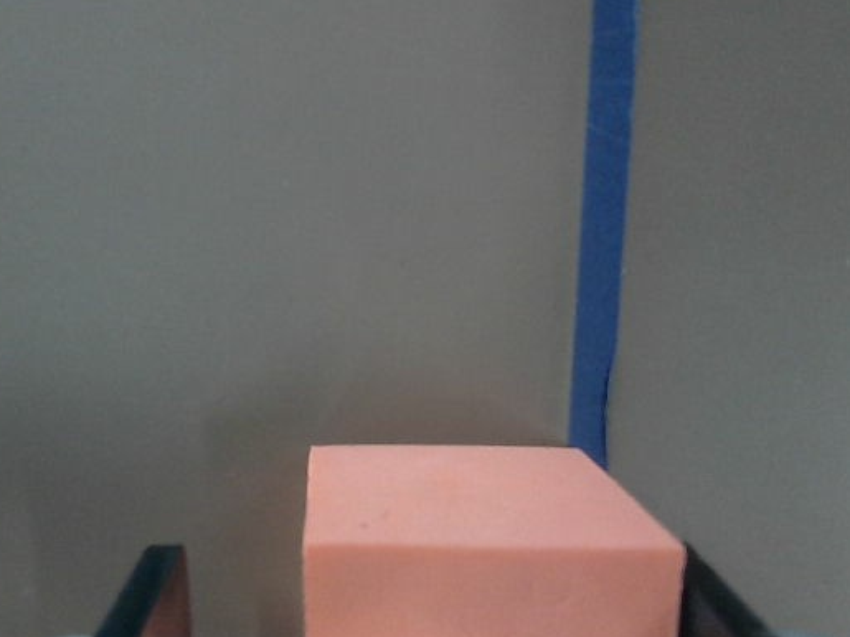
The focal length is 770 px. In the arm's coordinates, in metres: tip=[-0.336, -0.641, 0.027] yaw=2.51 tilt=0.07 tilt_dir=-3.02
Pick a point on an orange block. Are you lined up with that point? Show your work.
Orange block: at (494, 591)
Spot straight below the gripper: (414, 565)
Offset right in the image ≈ 0.009 m
Offset up in the image ≈ 0.009 m, after correcting for the viewing angle (in raw pixels, the point is below the landing spot)
Image right, in the arm's axes = (cos(yaw), sin(yaw)) = (cos(2.51), sin(2.51)) = (-0.807, 0.590)
Image up, in the arm's axes = (-sin(yaw), cos(yaw)) = (-0.590, -0.807)
Move = offset right × image right + offset up × image up = 0.009 × (-0.807, 0.590) + 0.009 × (-0.590, -0.807) = (-0.013, -0.002) m
Goal = tip + move = (-0.336, -0.641) + (-0.013, -0.002) = (-0.349, -0.643) m
Length of the move = √((-0.013)² + (-0.002)²) = 0.013 m
Lined up (within 0.02 m)? 0.013 < 0.02, so yes
